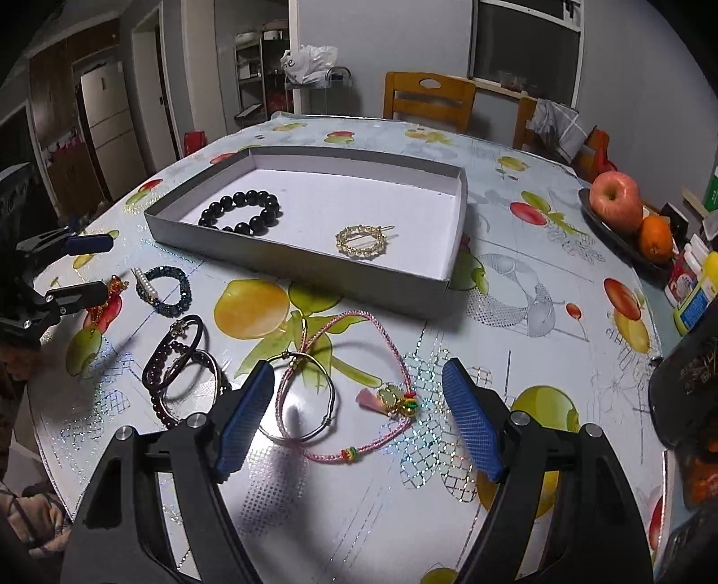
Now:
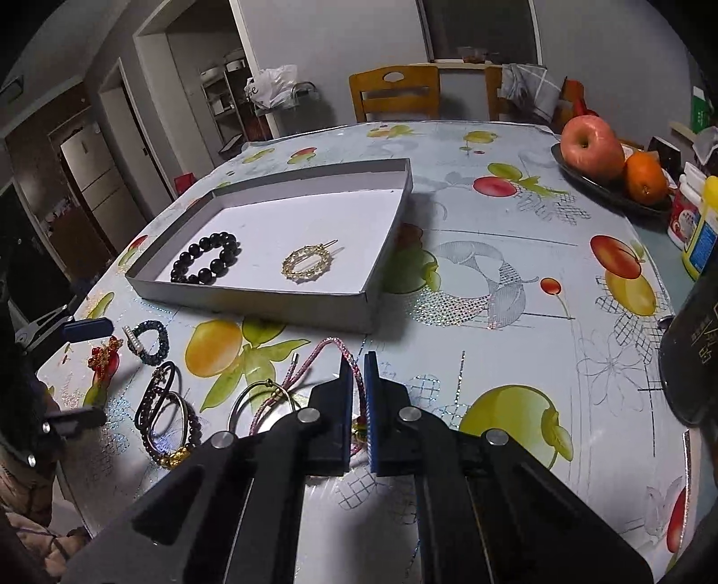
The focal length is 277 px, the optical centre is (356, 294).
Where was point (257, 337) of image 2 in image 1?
[308, 305]
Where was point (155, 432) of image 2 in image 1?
[169, 395]
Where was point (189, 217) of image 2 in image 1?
[220, 169]
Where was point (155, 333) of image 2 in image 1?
[174, 281]
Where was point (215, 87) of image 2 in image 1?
[247, 52]
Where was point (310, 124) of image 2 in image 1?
[338, 109]
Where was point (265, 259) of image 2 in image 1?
[312, 228]
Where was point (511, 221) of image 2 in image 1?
[543, 248]
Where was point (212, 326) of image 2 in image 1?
[251, 285]
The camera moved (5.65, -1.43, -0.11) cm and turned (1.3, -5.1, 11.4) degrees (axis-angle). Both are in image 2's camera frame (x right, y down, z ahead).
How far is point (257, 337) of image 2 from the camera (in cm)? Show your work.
Same point in image 1: (308, 305)
Lens distortion: small
Corrected for the turn = (308, 305) rotated by (-1.3, 5.1, -11.4) degrees = (337, 318)
Disparity in x = 337 - 257 = 80 px
Pixels from centre = 337 - 356 = -19 px
Depth = (focal length · move right - pixels from centre · move ahead) / disparity = (277 · 5.65 - (-19) · (-0.11)) / 80 = (1565.05 - 2.09) / 80 = 1562.96 / 80 = 19.5 cm
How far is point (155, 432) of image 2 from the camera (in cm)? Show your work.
Same point in image 1: (169, 395)
Lens distortion: too large to triangulate
Depth by eye ≈ 14.0 cm
